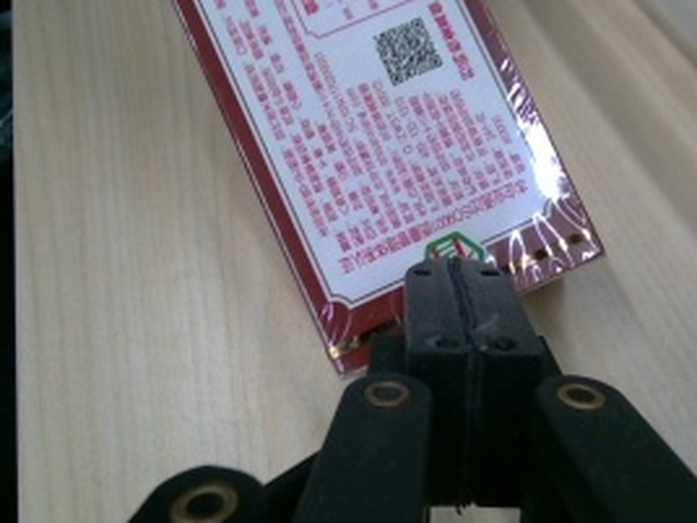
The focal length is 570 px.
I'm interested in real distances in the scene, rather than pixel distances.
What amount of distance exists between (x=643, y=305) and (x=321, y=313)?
76 millimetres

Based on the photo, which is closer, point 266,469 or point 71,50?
point 266,469

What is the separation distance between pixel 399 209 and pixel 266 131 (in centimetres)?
3.0

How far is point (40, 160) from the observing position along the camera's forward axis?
0.593 ft

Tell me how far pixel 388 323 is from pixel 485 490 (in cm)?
3.6

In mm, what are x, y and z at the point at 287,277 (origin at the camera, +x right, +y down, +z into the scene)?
(-15, 4, 146)

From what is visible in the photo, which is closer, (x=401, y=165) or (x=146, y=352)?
(x=401, y=165)

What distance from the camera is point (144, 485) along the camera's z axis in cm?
12.9

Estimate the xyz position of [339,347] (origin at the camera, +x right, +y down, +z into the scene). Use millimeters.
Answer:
(-1, 15, 99)

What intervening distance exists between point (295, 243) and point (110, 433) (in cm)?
6.7

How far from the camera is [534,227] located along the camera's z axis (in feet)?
0.36

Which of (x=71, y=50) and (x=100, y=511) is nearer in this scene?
(x=100, y=511)

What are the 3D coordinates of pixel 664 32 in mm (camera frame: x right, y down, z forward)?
(93, -67, 158)

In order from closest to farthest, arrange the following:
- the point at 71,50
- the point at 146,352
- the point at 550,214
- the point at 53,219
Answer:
the point at 550,214, the point at 146,352, the point at 53,219, the point at 71,50

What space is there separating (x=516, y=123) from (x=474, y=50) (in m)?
0.02

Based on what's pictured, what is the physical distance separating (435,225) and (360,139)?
0.02 m

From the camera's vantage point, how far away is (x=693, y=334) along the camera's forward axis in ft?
0.40

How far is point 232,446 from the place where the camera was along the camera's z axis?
5.08 inches

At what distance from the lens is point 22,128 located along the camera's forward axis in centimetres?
18.8

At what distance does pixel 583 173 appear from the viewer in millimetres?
144

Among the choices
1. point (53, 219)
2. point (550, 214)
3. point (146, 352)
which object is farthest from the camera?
point (53, 219)

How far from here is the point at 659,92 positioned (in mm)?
151

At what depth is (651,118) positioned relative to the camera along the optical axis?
0.485 feet
